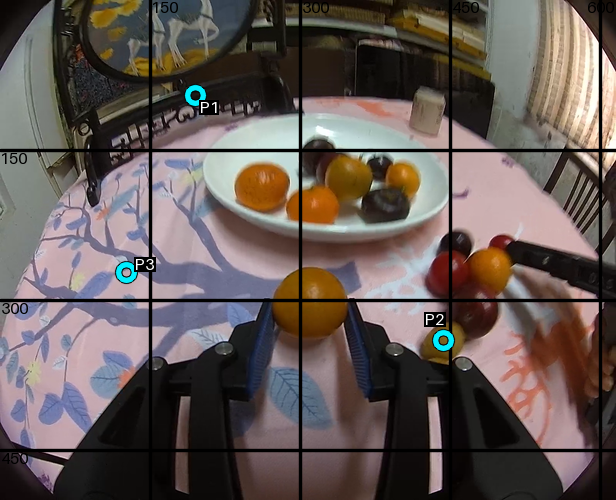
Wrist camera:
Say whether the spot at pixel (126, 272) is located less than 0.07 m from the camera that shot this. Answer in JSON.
{"estimate": false}
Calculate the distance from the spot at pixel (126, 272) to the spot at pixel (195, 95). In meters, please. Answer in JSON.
{"estimate_m": 0.309}
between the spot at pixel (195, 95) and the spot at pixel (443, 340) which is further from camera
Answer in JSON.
{"estimate": "spot at pixel (195, 95)"}
